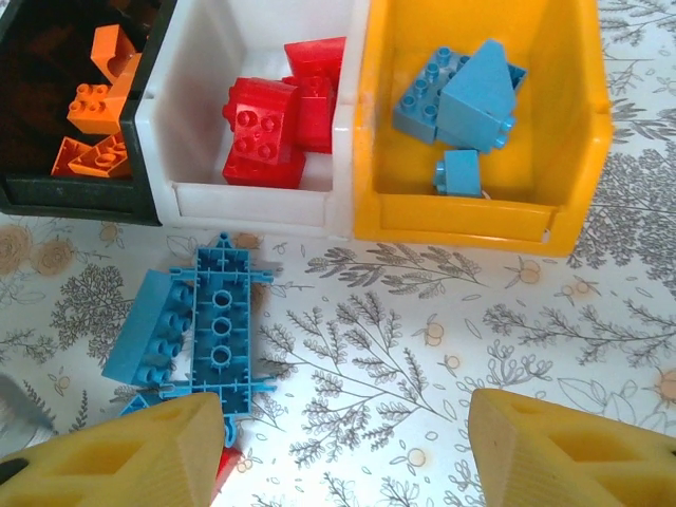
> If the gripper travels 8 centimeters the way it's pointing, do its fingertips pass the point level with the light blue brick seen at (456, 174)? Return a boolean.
false
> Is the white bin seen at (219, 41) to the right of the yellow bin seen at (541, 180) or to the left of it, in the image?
left
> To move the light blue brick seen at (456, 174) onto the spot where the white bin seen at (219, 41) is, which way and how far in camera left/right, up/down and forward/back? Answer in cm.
15.3 left, then 10.4 up, then 5.1 forward
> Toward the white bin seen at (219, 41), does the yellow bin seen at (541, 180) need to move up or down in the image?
up
